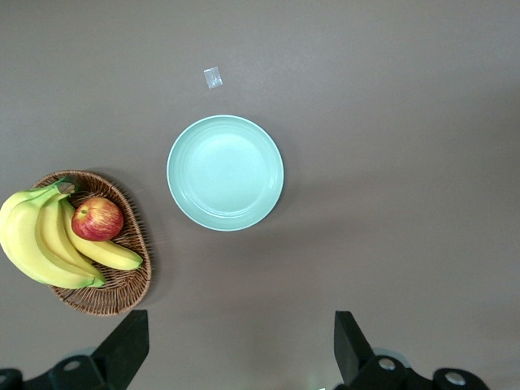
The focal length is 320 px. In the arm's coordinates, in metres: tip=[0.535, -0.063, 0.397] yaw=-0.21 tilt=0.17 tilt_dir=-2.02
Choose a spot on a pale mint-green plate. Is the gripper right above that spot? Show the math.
Pale mint-green plate: at (224, 171)
Spot straight below the gripper: (265, 177)
Gap right in the picture ≈ -0.071 m
Gap up in the picture ≈ 0.011 m
Picture right, in the arm's axes = (cos(yaw), sin(yaw)) = (cos(-0.21), sin(-0.21)) = (0.978, -0.208)
Picture up, in the arm's axes = (-sin(yaw), cos(yaw)) = (0.208, 0.978)
Move = gap right · picture right + gap up · picture up = -0.071 · (0.978, -0.208) + 0.011 · (0.208, 0.978) = (-0.067, 0.026) m
Goal = tip + move = (0.535, -0.063) + (-0.067, 0.026) = (0.468, -0.037) m
Length of the move = √((-0.067)² + 0.026²) = 0.072 m
Lined up (within 0.02 m)? 0.072 ≥ 0.02, so no
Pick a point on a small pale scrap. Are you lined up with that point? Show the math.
Small pale scrap: at (214, 79)
Spot straight below the gripper: (265, 177)
Gap right in the picture ≈ -0.082 m
Gap up in the picture ≈ 0.165 m
Picture right, in the arm's axes = (cos(yaw), sin(yaw)) = (cos(-0.21), sin(-0.21)) = (0.978, -0.208)
Picture up, in the arm's axes = (-sin(yaw), cos(yaw)) = (0.208, 0.978)
Move = gap right · picture right + gap up · picture up = -0.082 · (0.978, -0.208) + 0.165 · (0.208, 0.978) = (-0.046, 0.178) m
Goal = tip + move = (0.535, -0.063) + (-0.046, 0.178) = (0.489, 0.115) m
Length of the move = √((-0.046)² + 0.178²) = 0.184 m
Lined up (within 0.02 m)? 0.184 ≥ 0.02, so no
